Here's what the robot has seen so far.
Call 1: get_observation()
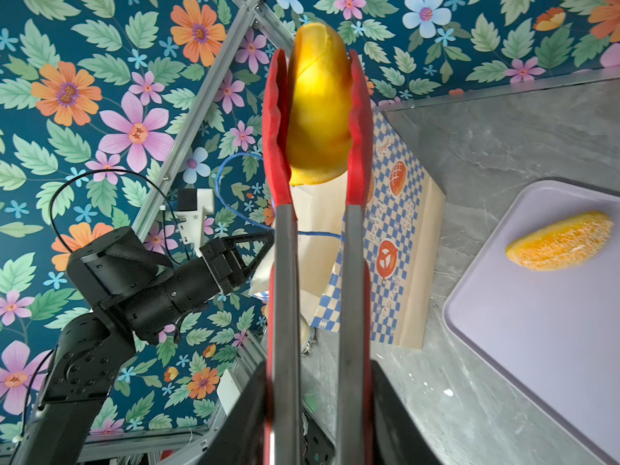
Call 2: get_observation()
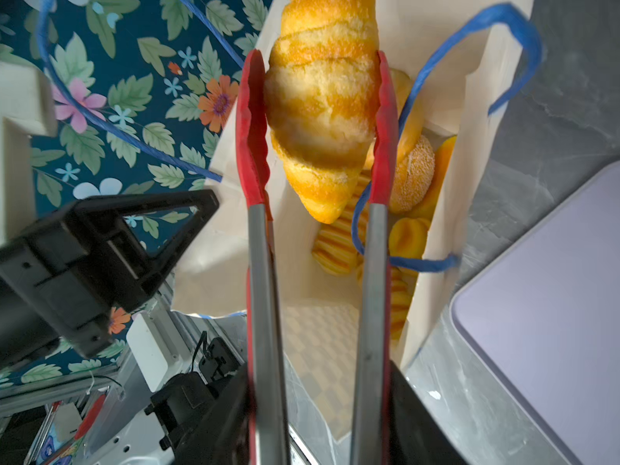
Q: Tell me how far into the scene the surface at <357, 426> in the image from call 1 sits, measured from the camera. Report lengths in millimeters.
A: ~71 mm
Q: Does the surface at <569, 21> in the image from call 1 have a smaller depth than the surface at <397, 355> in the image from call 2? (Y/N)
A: N
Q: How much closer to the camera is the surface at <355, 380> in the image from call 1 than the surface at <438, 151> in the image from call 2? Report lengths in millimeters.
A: 234 mm
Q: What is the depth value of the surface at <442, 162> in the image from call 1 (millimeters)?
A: ~540 mm
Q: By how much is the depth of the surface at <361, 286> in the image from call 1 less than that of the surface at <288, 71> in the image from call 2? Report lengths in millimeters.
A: 34 mm
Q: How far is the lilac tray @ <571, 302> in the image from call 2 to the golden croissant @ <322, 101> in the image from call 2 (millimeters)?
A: ~360 mm
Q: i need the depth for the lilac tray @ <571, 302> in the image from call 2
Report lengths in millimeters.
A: ~286 mm
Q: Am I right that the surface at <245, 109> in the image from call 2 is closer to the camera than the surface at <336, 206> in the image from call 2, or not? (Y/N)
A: Y
